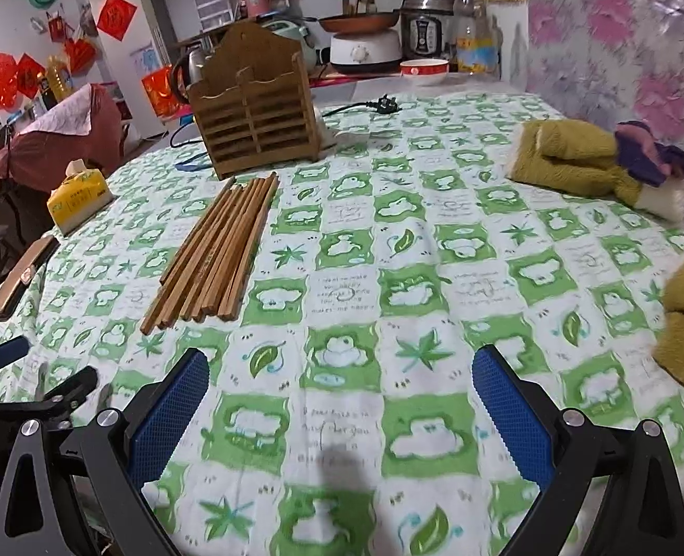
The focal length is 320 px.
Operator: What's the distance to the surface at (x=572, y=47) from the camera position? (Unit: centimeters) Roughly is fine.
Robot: 37 cm
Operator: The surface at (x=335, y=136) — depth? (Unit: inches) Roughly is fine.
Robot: 17 in
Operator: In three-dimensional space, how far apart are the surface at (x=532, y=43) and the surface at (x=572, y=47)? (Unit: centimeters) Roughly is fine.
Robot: 14 cm
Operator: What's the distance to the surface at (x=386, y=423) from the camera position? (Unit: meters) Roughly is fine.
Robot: 0.14 m
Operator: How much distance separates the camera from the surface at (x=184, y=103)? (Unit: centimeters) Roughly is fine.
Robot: 96 cm
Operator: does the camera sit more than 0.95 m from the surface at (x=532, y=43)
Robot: no
